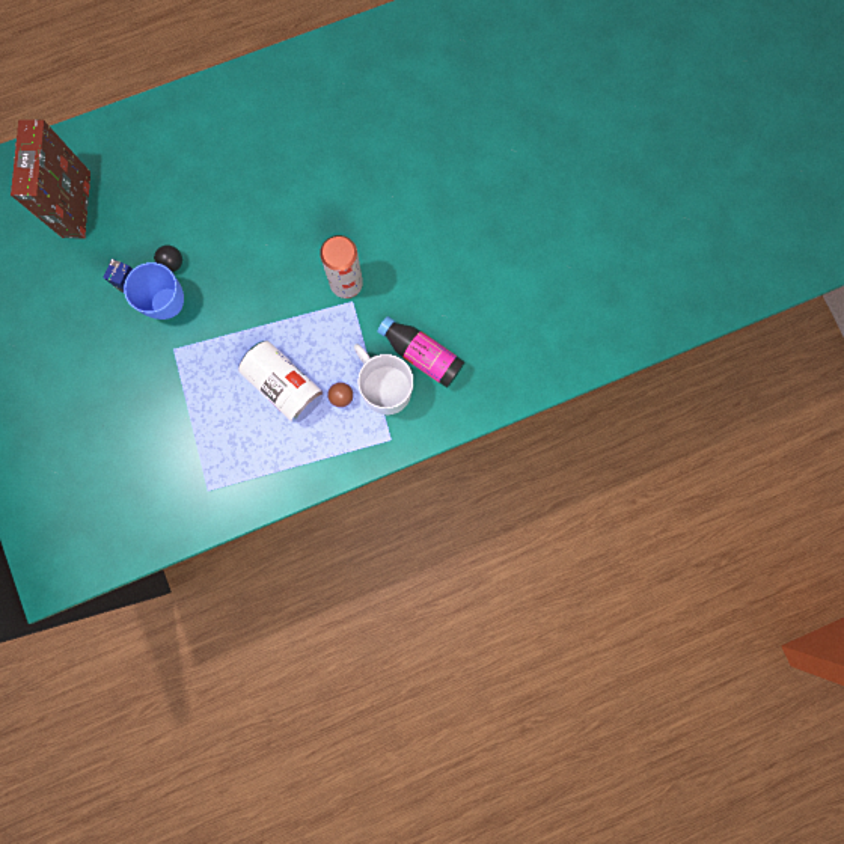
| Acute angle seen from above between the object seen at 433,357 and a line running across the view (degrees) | 35 |
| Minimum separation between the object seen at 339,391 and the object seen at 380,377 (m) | 0.013 |
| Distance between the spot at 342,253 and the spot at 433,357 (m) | 0.204 |
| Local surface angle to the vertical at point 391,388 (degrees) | 90 |
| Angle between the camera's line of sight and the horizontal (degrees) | 82 |
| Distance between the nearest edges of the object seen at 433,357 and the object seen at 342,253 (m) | 0.067 |
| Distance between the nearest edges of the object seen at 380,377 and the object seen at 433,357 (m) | 0.015 |
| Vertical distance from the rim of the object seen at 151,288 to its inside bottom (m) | 0.074 |
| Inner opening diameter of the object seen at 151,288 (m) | 0.074 |
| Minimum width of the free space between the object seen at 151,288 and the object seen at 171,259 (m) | 0.012 |
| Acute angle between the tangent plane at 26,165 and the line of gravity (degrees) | 90 |
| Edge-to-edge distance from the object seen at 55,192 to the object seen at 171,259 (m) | 0.127 |
